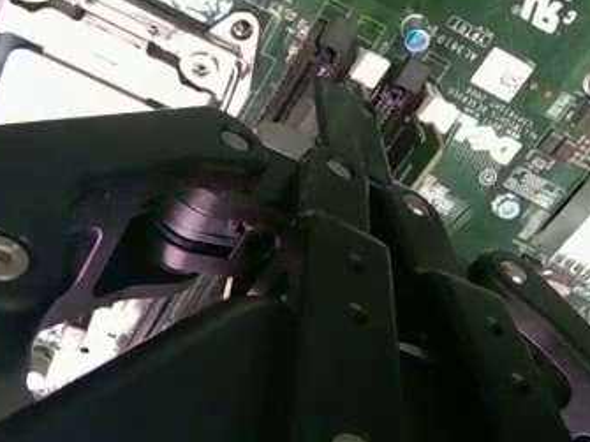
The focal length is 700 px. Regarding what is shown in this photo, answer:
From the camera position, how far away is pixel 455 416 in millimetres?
88

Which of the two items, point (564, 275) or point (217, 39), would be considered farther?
point (564, 275)

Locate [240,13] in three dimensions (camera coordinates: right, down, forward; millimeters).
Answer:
(-14, -52, 171)

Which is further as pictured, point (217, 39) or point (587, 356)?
point (217, 39)

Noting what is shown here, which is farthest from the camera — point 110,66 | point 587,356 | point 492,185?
point 492,185

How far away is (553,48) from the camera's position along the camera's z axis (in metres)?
0.18

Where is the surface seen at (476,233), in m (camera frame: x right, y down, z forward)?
(0.055, 0.003, 0.212)

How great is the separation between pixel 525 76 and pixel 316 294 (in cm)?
12.2

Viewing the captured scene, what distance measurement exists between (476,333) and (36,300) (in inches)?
2.22

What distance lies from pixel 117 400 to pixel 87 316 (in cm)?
16.7

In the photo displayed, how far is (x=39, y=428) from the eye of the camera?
0.06 m

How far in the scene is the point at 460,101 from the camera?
0.19 metres

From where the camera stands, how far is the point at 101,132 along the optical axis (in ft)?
0.33

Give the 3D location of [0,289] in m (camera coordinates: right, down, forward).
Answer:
(-0.029, 0.007, 0.070)

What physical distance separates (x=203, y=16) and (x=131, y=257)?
85 millimetres

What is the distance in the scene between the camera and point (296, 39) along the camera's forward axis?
0.18 meters

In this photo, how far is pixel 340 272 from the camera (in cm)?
9.4

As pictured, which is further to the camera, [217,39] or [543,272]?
[543,272]

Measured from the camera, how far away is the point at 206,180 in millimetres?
112

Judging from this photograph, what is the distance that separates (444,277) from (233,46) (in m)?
0.10

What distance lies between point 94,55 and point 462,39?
3.71 inches

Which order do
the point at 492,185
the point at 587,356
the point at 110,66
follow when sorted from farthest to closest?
the point at 492,185 → the point at 110,66 → the point at 587,356

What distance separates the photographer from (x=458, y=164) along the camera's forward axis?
19.9cm
